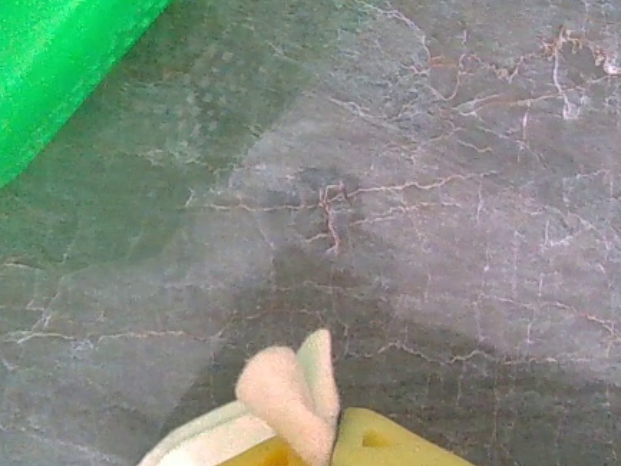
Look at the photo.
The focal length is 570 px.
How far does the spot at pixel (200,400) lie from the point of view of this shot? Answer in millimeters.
183 millimeters
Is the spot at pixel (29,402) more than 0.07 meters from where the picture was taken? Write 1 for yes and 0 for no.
1
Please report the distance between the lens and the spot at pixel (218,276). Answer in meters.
0.182 meters
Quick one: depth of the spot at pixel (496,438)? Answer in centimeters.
18.4 centimeters
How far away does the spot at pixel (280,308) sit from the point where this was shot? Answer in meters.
0.182 meters
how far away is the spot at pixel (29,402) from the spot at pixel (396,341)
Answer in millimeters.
122 millimeters
